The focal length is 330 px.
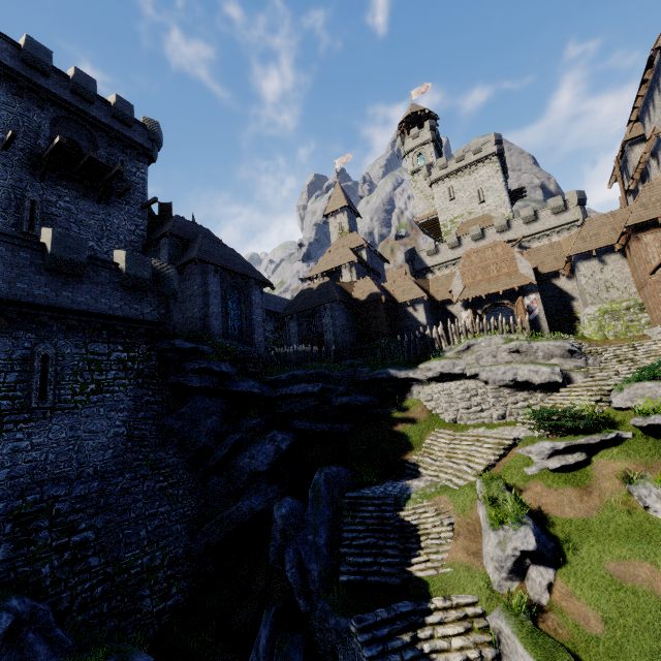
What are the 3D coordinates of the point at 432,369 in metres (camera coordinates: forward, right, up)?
(21.72, 6.69, -2.55)

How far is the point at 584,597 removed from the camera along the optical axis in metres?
9.38

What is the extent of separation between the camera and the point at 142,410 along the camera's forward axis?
16469mm

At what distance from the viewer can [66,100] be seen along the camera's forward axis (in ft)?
71.4

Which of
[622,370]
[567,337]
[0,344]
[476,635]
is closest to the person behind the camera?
[476,635]

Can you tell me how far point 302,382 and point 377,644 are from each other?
13.2m

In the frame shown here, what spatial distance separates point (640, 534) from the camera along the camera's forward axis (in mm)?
9984

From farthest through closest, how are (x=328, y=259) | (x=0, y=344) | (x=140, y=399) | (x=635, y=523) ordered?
(x=328, y=259) > (x=140, y=399) > (x=0, y=344) > (x=635, y=523)

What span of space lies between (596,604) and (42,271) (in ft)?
74.0

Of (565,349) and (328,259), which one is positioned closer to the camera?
(565,349)

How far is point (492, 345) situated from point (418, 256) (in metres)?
29.4

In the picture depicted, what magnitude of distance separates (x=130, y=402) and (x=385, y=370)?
1501cm

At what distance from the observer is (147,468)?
52.3 feet

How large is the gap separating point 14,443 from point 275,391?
11739 millimetres

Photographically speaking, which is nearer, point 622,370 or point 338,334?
point 622,370

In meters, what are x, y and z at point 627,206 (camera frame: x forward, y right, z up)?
(25.33, 22.76, 9.54)

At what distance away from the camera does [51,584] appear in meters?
11.9

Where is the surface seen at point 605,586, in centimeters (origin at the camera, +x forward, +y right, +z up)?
(932, 776, -721)

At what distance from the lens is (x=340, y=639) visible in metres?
10.7

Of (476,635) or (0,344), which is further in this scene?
(0,344)

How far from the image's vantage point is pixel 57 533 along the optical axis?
493 inches

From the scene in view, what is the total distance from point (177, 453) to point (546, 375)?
20.4 m

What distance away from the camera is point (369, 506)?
583 inches
